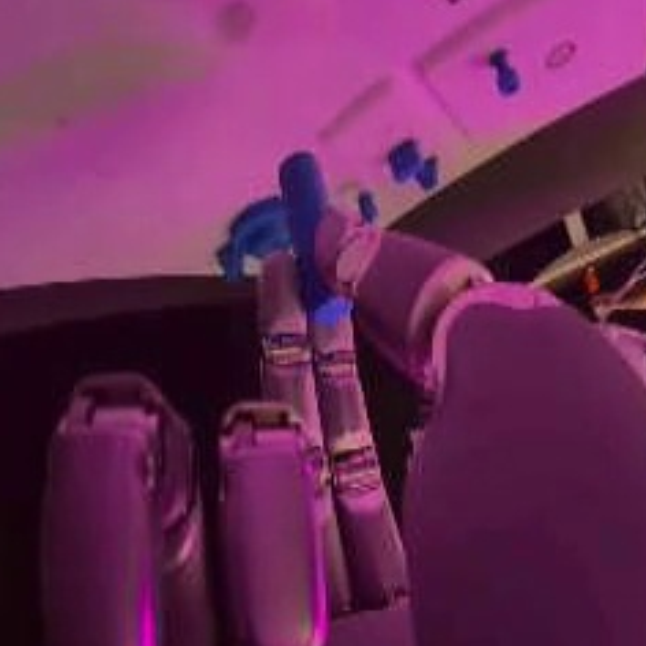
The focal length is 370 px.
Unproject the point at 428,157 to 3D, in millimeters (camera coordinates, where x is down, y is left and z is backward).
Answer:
(-107, -79, -277)

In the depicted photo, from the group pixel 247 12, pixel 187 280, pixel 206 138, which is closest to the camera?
pixel 247 12

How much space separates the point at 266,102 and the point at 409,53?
0.253 feet

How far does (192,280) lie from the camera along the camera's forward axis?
350mm

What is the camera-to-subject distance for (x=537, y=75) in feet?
0.676

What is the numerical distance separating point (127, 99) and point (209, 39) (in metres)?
0.042

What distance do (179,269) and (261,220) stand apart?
3.32 inches

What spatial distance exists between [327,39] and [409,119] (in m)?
0.088

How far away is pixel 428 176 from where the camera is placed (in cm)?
27.3

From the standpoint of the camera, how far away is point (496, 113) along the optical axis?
0.243 m

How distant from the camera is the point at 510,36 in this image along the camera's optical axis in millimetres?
170

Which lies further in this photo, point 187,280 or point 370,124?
point 187,280

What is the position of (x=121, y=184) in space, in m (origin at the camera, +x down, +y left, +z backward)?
(-0.062, 0.113, -0.192)

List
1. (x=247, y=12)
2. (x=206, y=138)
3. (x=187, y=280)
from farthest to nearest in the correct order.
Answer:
(x=187, y=280) > (x=206, y=138) > (x=247, y=12)

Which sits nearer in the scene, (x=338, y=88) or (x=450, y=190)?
(x=338, y=88)

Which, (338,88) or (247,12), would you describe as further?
(338,88)

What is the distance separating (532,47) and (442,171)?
0.133 m

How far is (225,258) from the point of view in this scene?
0.305 metres

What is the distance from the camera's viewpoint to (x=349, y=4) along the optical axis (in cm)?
14.5

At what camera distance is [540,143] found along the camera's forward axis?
311mm

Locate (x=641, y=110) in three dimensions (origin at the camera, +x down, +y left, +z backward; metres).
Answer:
(-0.203, -0.325, -0.278)

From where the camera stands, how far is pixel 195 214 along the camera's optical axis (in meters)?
0.250

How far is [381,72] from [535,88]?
125mm
